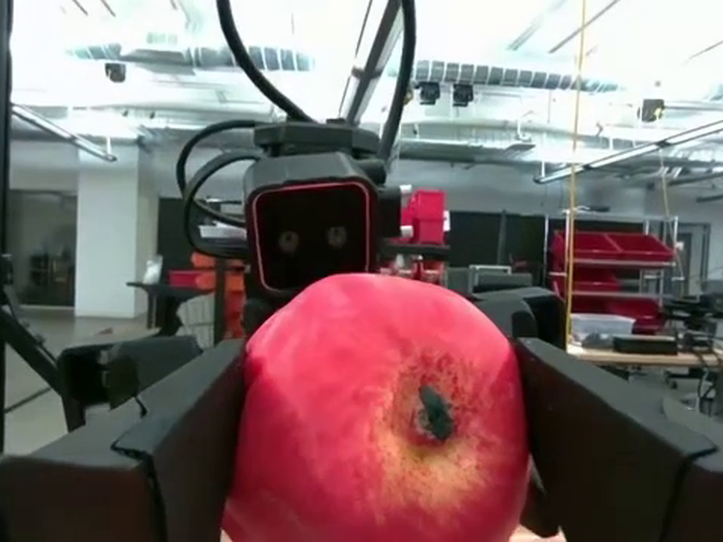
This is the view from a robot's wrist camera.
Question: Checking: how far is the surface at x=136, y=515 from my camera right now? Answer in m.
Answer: about 0.05 metres

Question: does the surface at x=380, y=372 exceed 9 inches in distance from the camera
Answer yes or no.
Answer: no

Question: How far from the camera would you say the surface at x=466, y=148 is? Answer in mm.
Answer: about 4967 millimetres

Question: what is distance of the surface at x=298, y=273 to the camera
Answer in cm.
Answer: about 19 centimetres

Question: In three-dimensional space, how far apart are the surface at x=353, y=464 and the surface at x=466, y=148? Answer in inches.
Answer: about 203 inches

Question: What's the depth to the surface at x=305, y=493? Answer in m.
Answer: about 0.08 metres

